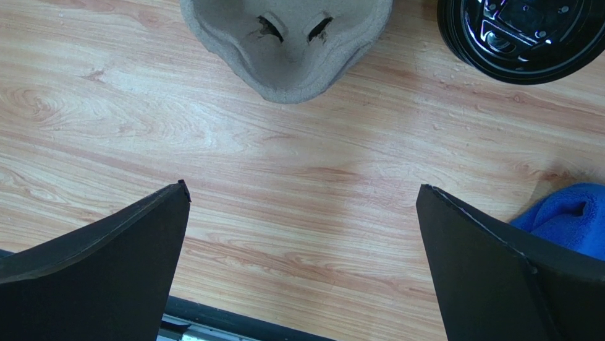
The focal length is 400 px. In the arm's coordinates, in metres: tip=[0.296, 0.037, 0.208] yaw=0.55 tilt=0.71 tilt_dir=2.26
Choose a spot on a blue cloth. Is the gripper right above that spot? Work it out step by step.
Blue cloth: at (595, 220)
Going straight down, the gripper lands at: (331, 125)
Gap right in the picture ~ 0.186 m
Gap up in the picture ~ -0.058 m
Picture right, in the arm's axes = (cos(yaw), sin(yaw)) = (cos(0.55), sin(0.55)) = (0.853, 0.523)
Picture up, in the arm's axes = (-sin(yaw), cos(yaw)) = (-0.523, 0.853)
Move = gap right * picture right + gap up * picture up = 0.186 * (0.853, 0.523) + (-0.058) * (-0.523, 0.853) = (0.189, 0.048) m
Goal = tip + move = (0.296, 0.037) + (0.189, 0.048) = (0.485, 0.085) m
Distance to move = sqrt(0.189**2 + 0.048**2) = 0.195 m
Lined up (within 0.02 m)? 0.195 >= 0.02, so no
